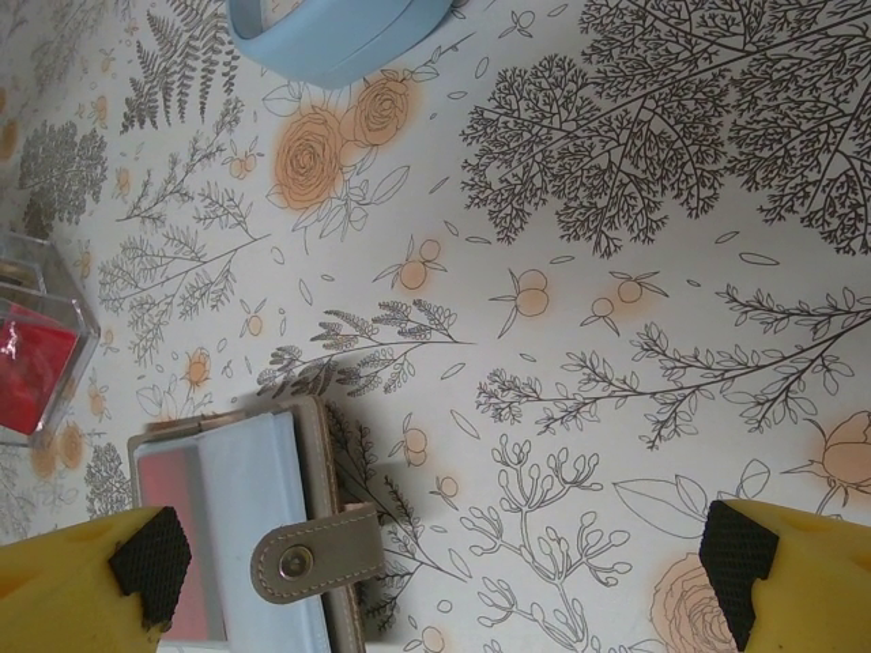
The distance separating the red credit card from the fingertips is 32.1 cm.
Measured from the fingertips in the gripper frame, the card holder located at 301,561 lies 4.3 cm to the left, 6.0 cm down and 4.6 cm forward.
